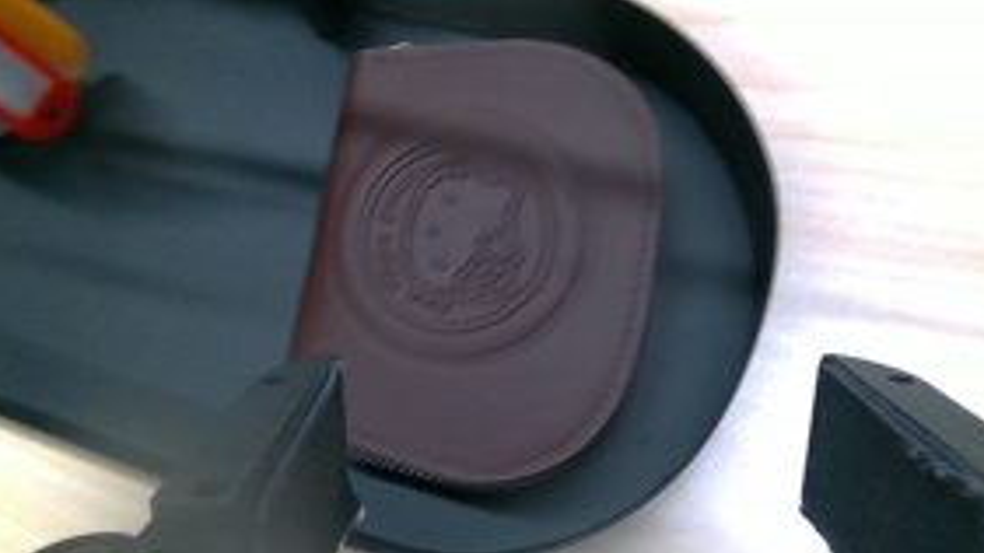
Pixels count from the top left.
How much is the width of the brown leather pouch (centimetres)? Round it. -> 9
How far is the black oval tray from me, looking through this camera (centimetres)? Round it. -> 20
